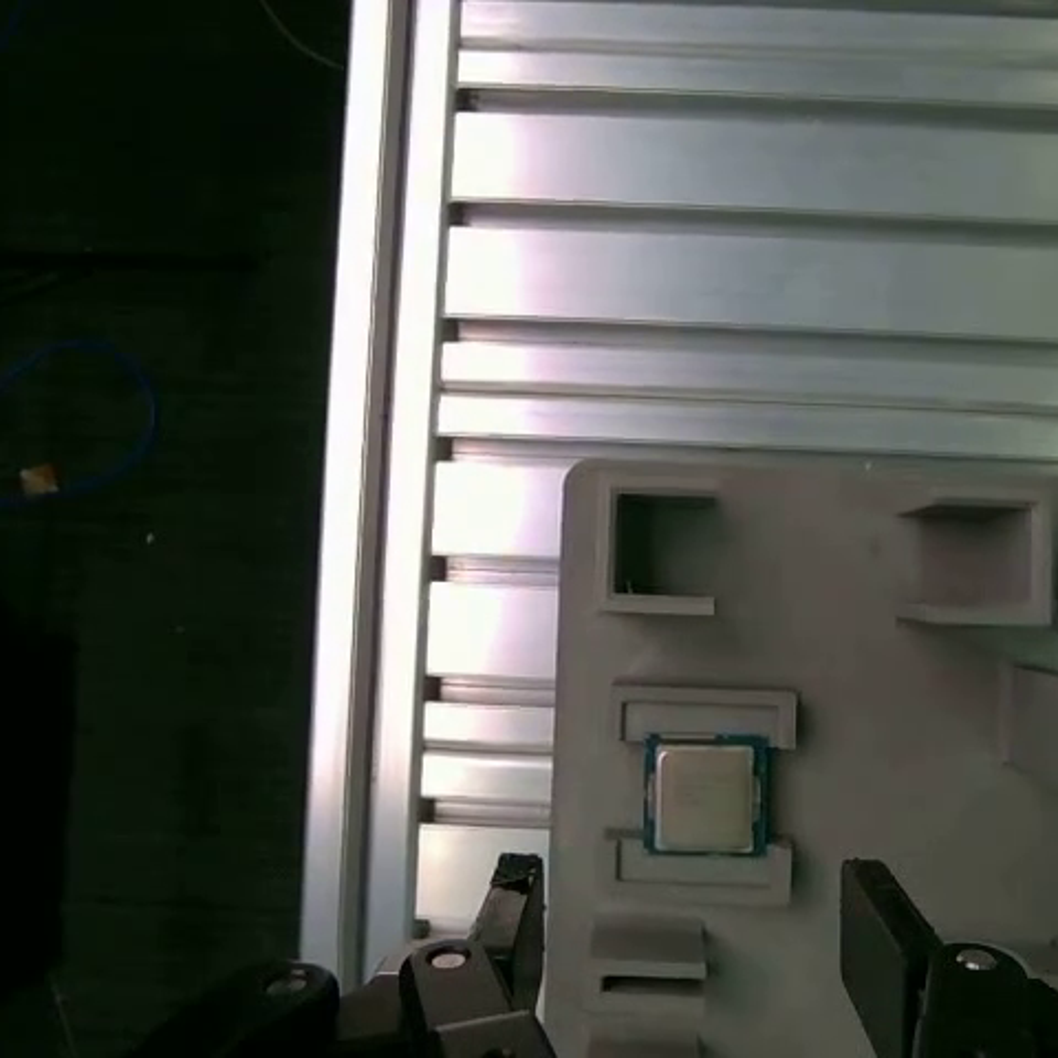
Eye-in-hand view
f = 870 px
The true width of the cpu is 38 mm.
